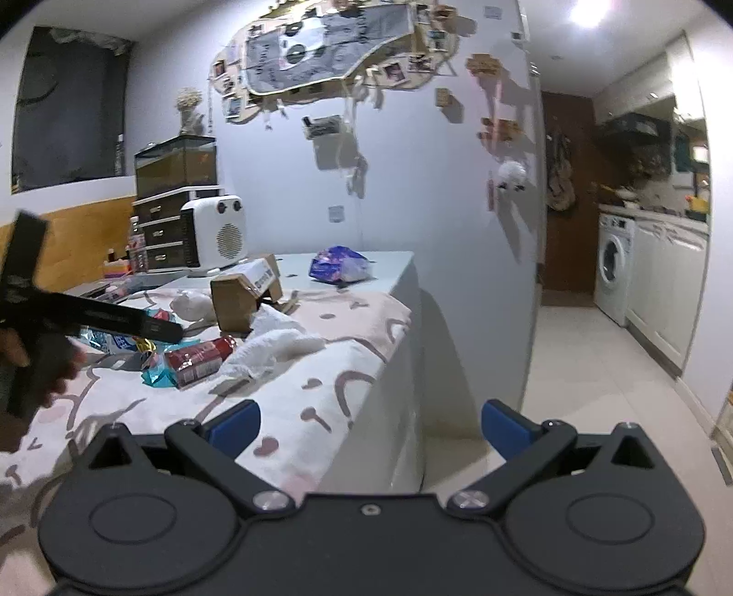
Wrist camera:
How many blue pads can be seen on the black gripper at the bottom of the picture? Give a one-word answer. Two
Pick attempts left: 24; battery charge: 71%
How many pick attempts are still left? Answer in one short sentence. There are 24 pick attempts left.
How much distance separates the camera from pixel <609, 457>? 0.063 m
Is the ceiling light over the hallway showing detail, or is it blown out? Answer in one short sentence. The ceiling light is blown out to a bright white glow.
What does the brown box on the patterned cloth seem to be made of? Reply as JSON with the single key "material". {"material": "cardboard"}
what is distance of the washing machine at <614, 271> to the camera 2.176 m
